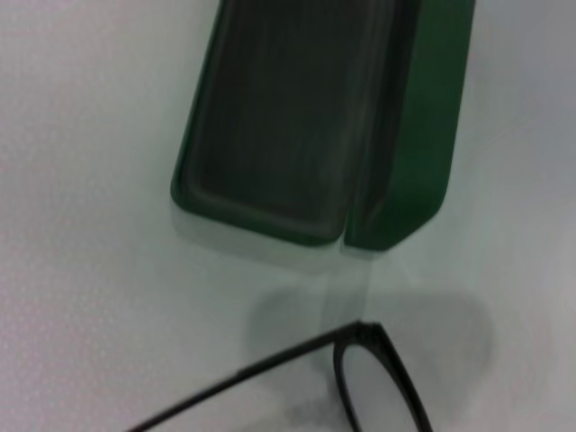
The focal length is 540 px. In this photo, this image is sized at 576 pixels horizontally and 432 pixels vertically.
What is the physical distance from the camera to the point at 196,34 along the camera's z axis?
22.3 centimetres

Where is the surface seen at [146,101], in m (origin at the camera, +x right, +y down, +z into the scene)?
(-0.057, -0.045, 0.212)

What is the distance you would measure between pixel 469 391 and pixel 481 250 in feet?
0.21

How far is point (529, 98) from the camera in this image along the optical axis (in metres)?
0.28

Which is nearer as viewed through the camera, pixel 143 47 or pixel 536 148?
pixel 143 47

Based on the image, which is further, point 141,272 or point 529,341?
point 529,341

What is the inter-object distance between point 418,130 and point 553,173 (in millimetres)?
155

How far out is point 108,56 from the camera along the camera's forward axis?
0.687 ft

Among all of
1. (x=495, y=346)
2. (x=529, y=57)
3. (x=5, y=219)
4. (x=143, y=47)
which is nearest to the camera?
(x=5, y=219)

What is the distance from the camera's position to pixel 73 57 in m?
0.20

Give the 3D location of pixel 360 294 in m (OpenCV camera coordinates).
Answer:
(0.028, 0.032, 0.227)

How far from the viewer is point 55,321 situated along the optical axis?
18.6 cm

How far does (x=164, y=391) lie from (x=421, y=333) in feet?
0.36

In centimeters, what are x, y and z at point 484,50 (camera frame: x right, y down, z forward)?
(9.6, -8.4, 27.8)

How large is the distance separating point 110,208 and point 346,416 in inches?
4.71

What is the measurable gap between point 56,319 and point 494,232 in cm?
19.4

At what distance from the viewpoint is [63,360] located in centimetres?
18.4

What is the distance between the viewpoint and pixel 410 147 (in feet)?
0.52

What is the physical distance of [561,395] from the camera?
254 mm

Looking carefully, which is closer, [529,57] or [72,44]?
[72,44]

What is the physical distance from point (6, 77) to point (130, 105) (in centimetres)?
4.2

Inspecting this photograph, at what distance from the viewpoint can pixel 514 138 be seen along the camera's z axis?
0.28 metres

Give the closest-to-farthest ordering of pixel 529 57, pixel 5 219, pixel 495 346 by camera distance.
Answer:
1. pixel 5 219
2. pixel 495 346
3. pixel 529 57
